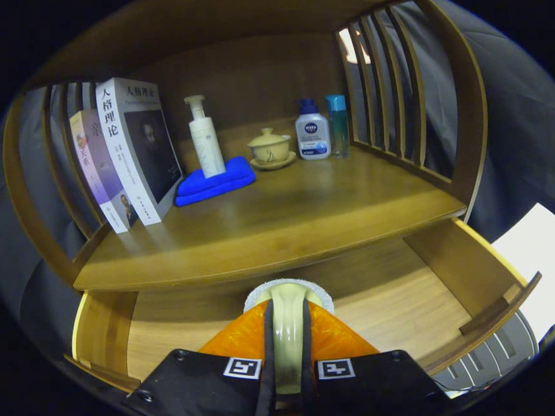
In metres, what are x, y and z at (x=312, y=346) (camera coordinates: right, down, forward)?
(0.014, 0.071, 0.075)

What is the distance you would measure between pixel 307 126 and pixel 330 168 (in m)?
0.101

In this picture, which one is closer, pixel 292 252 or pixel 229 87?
pixel 292 252

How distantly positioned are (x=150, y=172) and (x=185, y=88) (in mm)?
247

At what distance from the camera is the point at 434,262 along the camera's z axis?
226 millimetres

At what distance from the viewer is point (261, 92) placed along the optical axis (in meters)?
0.395

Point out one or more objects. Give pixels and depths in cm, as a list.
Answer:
- lidded cup [270, 153]: 35.8 cm
- pump bottle [204, 136]: 34.3 cm
- drawer [457, 269]: 18.1 cm
- countertop [294, 216]: 23.3 cm

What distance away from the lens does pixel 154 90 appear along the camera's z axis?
30.9cm

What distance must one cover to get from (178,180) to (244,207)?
0.668 feet

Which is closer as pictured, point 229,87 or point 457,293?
point 457,293

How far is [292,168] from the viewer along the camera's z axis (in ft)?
1.253

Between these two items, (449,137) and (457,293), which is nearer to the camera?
(457,293)

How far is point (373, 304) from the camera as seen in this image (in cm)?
21.5

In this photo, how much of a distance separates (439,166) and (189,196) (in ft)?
3.205

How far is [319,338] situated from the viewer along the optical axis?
0.267 feet

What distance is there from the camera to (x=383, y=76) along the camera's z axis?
0.835 feet

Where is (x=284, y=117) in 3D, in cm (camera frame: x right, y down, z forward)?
(1.3, -23.1, 43.3)

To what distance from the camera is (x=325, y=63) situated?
0.364 metres
